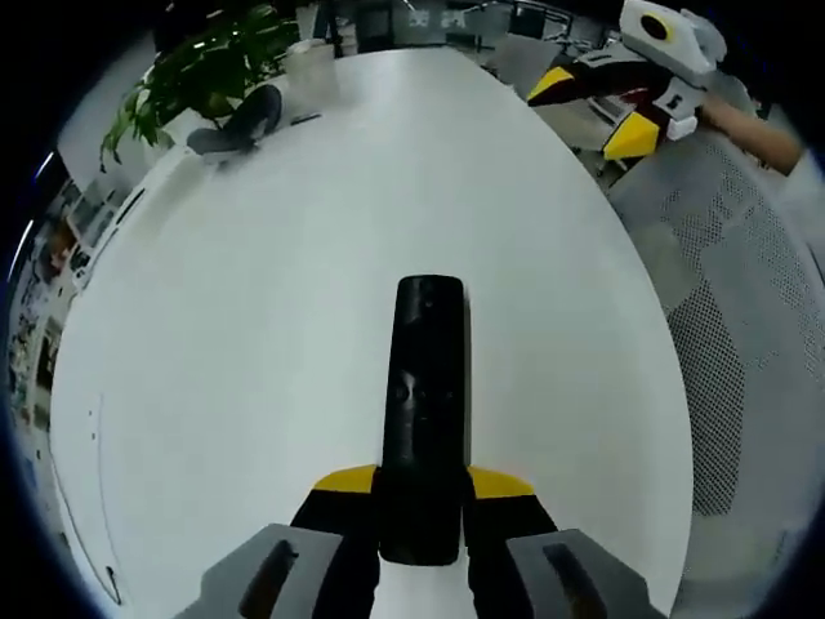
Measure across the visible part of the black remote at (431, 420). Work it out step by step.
Physical size: about 3.7 cm
Endpoints: (384, 420), (468, 420)
Size in the image = 468 - 384 = 84 px
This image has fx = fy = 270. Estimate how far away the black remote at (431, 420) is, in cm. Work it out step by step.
Depth = focal length * physical size / size in the image = 270 * 3.7 / 84 = 11.9 cm
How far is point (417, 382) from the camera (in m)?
0.119
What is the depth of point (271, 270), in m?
0.177
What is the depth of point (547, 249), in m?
0.178
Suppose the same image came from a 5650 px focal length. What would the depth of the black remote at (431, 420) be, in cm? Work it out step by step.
Depth = focal length * physical size / size in the image = 5650 * 3.7 / 84 = 248.9 cm
